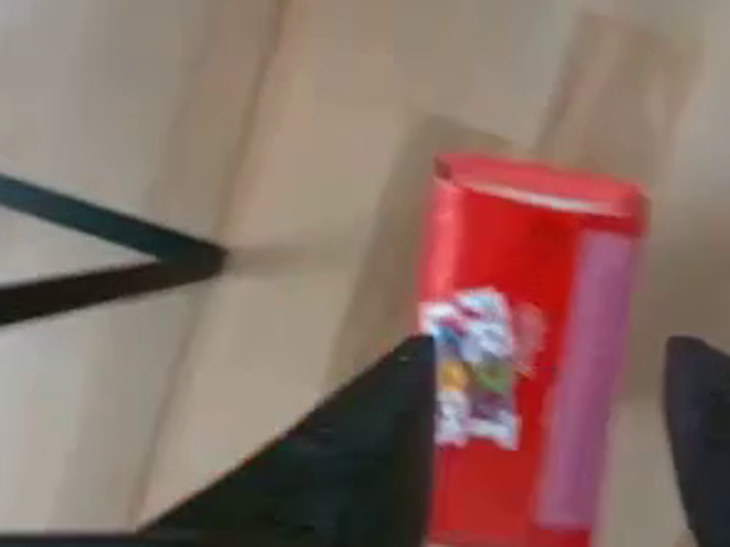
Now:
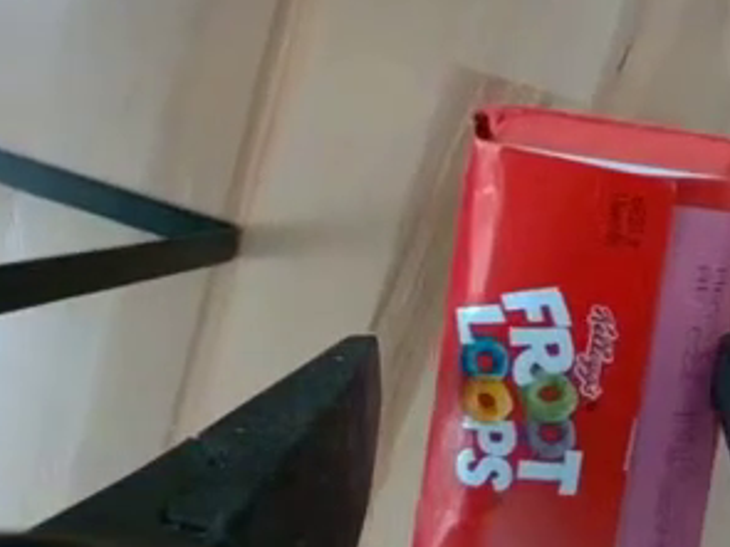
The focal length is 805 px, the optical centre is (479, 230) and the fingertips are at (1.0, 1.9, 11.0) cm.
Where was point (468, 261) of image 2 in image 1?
[432, 270]
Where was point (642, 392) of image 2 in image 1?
[561, 371]
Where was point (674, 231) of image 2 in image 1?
[583, 251]
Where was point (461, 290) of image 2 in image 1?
[426, 292]
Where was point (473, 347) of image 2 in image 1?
[437, 336]
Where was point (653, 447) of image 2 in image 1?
[571, 414]
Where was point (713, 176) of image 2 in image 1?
[610, 212]
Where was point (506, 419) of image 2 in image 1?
[462, 390]
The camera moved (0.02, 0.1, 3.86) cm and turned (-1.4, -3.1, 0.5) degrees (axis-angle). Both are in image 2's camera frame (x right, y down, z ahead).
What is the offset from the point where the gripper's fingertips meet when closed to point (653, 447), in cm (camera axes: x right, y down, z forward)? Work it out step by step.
In image 1: (571, 414)
Lens distortion: small
Corrected for the turn = (571, 414) rotated by (1.4, 3.1, -0.5) degrees = (616, 394)
Shift in y = 394 - 447 = -53 px
Pixels from centre = 394 - 230 = 164 px
Depth = (focal length * move down - pixels from centre * move ahead) / shift = (805 * 0.1 - 164 * 3.86) / (-53) = (80.5 - 633.04) / (-53) = -552.54 / (-53) = 10.4 cm
Right of the camera = (x - centre x) * depth / focal length = (653 - 479) * 10.4 / 805 = 2.2 cm
Down from the camera = (y - centre y) * depth / focal length = (447 - 230) * 10.4 / 805 = 2.8 cm
From the fingertips = (right, down, depth) - fingertips = (2.2, 2.8, 10.4) - (1.0, 1.9, 11.0) = (1.2, 0.9, -0.6) cm
Would the fingertips close on that exact spot? yes
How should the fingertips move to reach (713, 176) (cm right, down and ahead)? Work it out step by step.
In image 1: (610, 212)
Lens distortion: small
Corrected for the turn = (610, 212) rotated by (1.4, 3.1, -0.5) degrees = (655, 191)
Shift in x = 655 - 713 = -58 px
Pixels from centre = 655 - 479 = 176 px
Depth = (focal length * move right - pixels from centre * move ahead) / shift = (805 * 0.02 - 176 * 3.86) / (-58) = (16.1 - 679.36) / (-58) = -663.26 / (-58) = 11.4 cm
Right of the camera = (x - centre x) * depth / focal length = (713 - 479) * 11.4 / 805 = 3.3 cm
Down from the camera = (y - centre y) * depth / focal length = (176 - 230) * 11.4 / 805 = -0.8 cm
From the fingertips = (right, down, depth) - fingertips = (3.3, -0.8, 11.4) - (1.0, 1.9, 11.0) = (2.3, -2.7, 0.4) cm
Would the fingertips close on that exact spot? no
